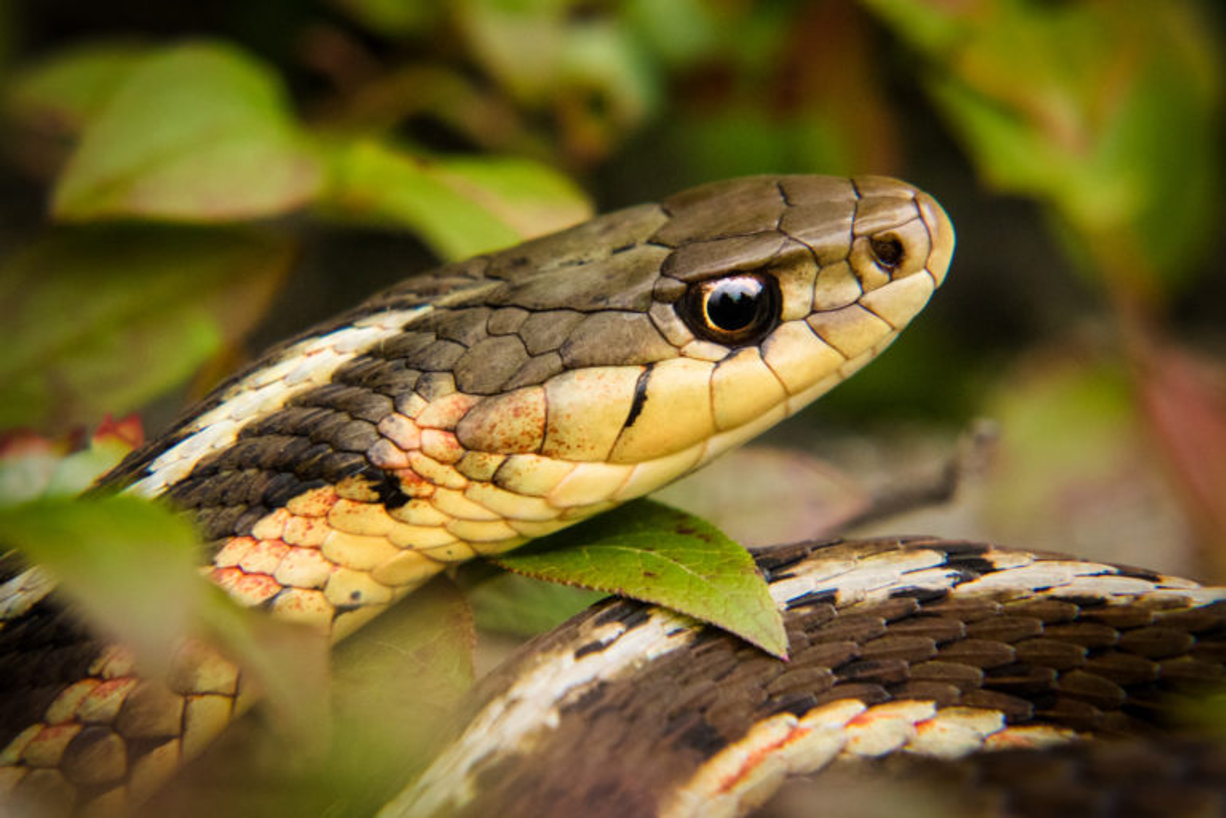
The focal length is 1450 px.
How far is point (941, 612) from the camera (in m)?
0.058
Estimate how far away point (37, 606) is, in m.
0.059
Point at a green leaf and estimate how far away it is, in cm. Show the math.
Position in the image: (661, 567)
Edge pixels: (495, 558), (773, 603)
Apparent size = sqrt((773 - 495)**2 + (603 - 558)**2) = 282 px
True size ~ 1.1 cm
Depth = focal length * true size / apparent size = 1450 * 1.1 / 282 = 5.7 cm
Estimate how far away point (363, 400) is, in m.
0.061
